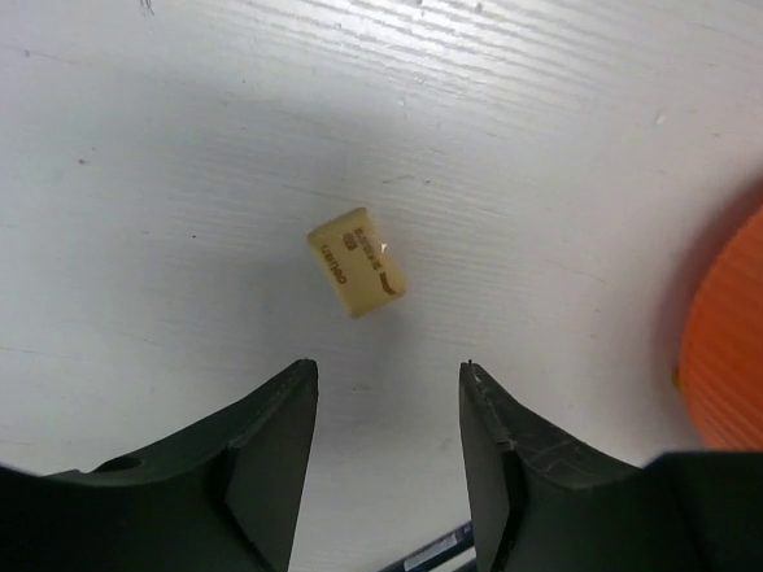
forward distance from fingertips along the approach axis to the beige eraser at (x=366, y=278) = 1.5 in.
